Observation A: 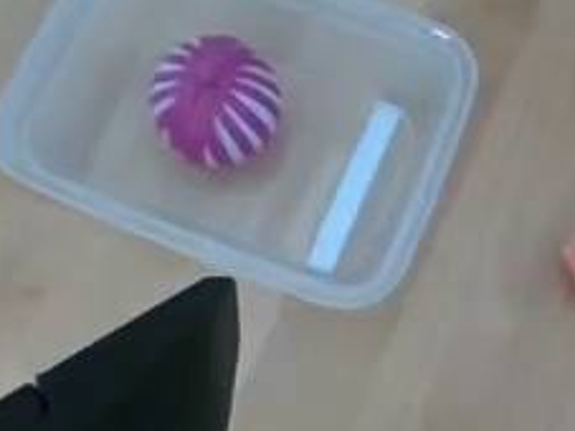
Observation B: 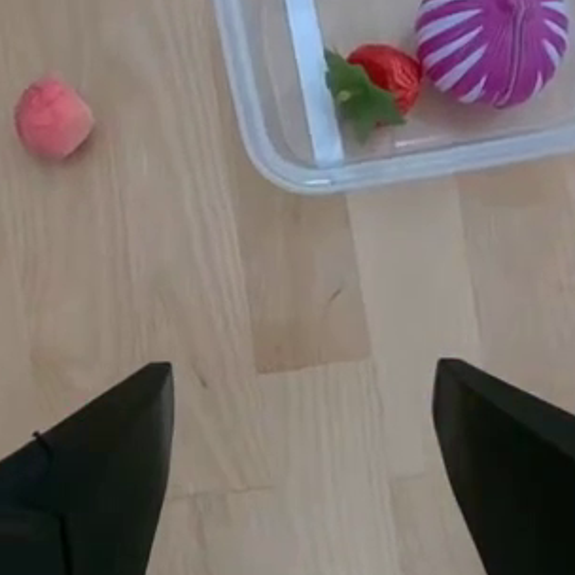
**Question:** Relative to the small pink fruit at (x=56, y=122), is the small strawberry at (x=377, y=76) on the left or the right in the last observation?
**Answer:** right

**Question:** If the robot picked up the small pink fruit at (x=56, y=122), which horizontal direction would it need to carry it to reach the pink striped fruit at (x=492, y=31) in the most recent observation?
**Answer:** right

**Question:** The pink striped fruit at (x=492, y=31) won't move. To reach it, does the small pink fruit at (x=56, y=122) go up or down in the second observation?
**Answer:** up

